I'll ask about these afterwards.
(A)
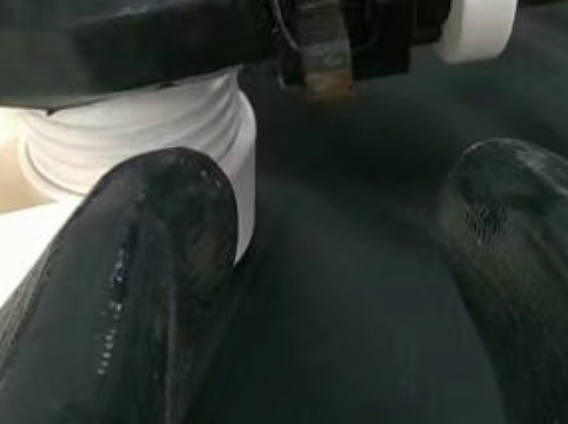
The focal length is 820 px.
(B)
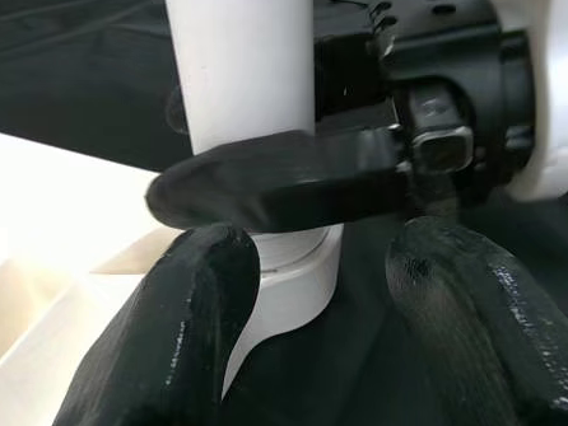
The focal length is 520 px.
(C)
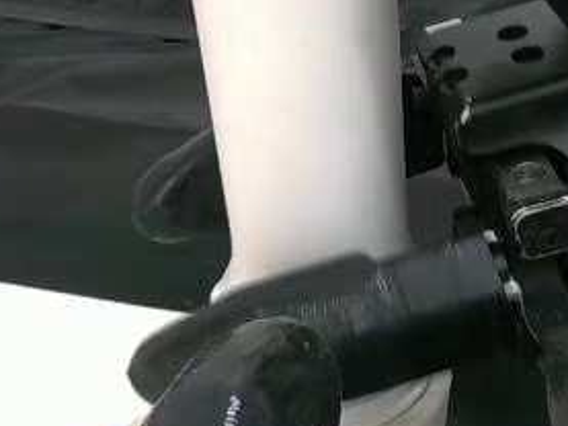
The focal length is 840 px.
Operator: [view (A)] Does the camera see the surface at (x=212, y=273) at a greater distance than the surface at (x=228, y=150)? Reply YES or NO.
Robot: NO
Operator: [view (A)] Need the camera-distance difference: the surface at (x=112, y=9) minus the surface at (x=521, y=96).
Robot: -11.3 cm
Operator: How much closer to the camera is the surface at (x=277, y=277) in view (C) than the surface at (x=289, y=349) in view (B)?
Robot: 3.4 cm
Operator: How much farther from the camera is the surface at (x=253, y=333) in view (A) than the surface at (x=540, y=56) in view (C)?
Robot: 2.7 cm
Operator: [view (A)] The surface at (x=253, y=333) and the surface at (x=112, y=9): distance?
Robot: 8.7 cm
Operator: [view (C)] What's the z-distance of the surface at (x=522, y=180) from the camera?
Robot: 13.6 cm
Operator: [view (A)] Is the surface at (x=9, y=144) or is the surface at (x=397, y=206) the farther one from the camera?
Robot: the surface at (x=397, y=206)
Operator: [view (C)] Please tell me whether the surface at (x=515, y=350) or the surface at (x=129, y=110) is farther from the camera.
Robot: the surface at (x=129, y=110)
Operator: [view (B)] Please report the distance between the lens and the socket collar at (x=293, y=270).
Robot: 15.4 cm
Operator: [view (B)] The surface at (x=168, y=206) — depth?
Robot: 13.3 cm
